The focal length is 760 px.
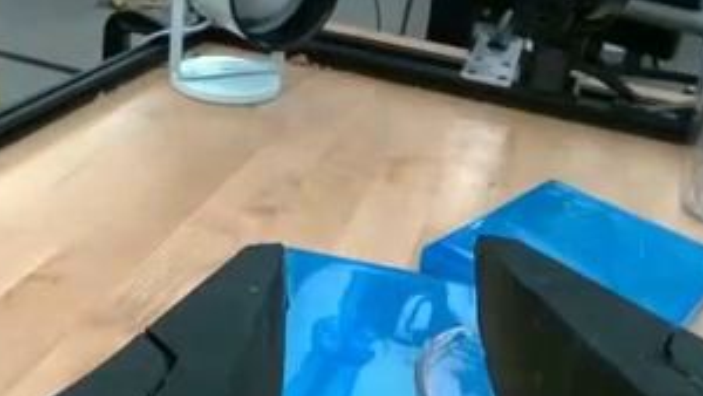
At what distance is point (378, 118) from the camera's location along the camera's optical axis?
2.269 ft

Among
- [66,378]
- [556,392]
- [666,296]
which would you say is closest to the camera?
[556,392]

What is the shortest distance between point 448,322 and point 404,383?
56 mm

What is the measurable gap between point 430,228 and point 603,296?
44.4cm

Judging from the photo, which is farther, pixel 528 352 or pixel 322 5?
pixel 322 5

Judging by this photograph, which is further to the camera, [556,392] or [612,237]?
[612,237]

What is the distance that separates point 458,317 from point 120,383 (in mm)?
358

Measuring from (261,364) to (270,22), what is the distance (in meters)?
0.624

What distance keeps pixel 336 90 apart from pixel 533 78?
198 millimetres

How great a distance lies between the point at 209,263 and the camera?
45.5 cm

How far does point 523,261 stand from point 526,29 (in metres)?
0.687

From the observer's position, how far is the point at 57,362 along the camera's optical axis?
0.364 meters

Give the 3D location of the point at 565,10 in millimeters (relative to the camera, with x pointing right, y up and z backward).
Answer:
(201, 177, -711)

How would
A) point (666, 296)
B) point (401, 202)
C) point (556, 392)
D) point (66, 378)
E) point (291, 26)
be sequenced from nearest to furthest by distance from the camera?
point (556, 392), point (66, 378), point (666, 296), point (401, 202), point (291, 26)

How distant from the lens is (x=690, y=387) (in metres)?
0.067

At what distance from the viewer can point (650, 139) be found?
738mm

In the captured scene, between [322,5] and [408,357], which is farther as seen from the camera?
[322,5]

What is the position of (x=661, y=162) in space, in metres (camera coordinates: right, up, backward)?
(0.277, 0.033, -0.695)

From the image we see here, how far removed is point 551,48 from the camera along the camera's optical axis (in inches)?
29.27

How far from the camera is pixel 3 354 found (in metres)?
0.364

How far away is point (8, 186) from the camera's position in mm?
498

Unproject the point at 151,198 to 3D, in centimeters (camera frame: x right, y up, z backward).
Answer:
(-13.7, 0.0, -51.2)

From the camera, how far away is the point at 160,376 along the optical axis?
67 millimetres
